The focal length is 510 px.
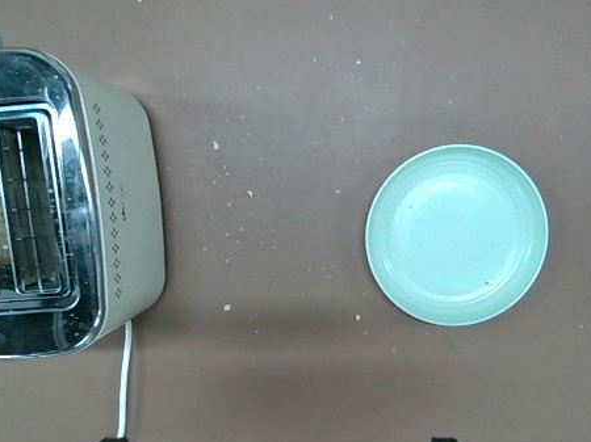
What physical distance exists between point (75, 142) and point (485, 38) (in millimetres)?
427

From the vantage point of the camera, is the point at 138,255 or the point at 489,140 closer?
the point at 138,255

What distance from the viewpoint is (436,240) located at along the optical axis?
56.4 cm

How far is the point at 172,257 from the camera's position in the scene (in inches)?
23.19

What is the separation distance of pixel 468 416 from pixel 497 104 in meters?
0.361

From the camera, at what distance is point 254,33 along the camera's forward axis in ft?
1.867

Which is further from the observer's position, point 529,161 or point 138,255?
point 529,161

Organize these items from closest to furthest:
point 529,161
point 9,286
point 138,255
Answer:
1. point 9,286
2. point 138,255
3. point 529,161

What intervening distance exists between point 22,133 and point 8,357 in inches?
7.32

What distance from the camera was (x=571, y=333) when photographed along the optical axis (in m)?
0.567

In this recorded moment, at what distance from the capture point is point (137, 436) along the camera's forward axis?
606 millimetres

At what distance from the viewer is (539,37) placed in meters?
0.551

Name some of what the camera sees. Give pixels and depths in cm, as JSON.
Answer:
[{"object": "toaster", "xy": [28, 206], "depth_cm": 43.1}]

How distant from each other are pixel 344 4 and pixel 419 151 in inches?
6.98

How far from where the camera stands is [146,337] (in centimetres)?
59.7

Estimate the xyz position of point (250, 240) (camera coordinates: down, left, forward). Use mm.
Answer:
(23, 51, 583)

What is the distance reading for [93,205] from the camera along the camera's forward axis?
16.17 inches

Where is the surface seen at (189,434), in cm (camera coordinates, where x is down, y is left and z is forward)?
(25.9, 12.8, 60.2)
